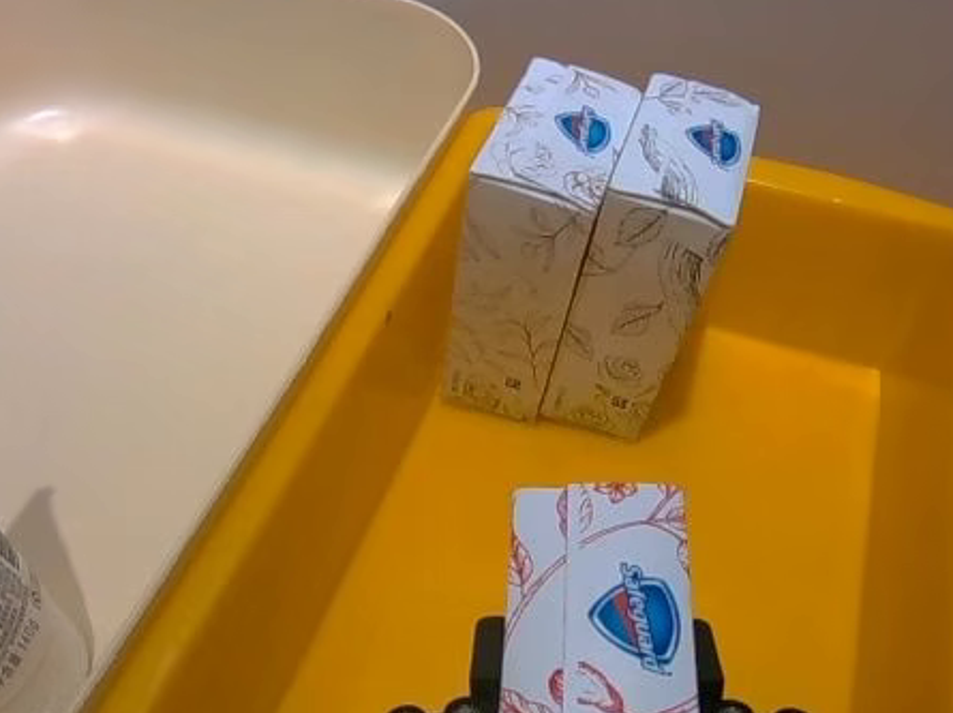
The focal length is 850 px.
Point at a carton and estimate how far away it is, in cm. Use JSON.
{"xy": [669, 215], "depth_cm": 21.8}
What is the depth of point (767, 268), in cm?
30.2
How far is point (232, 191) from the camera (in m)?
0.36
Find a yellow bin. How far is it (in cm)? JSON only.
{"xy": [825, 418], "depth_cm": 31.1}
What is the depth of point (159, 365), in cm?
31.0
